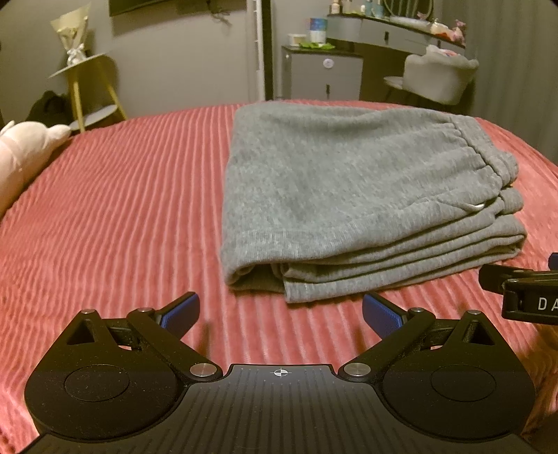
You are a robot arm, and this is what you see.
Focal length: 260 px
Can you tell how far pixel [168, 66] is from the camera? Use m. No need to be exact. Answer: About 1.47 metres.
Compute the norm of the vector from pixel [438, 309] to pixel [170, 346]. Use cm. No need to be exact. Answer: About 22 centimetres.
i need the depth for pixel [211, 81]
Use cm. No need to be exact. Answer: About 161 centimetres.
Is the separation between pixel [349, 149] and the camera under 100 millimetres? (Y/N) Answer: N.
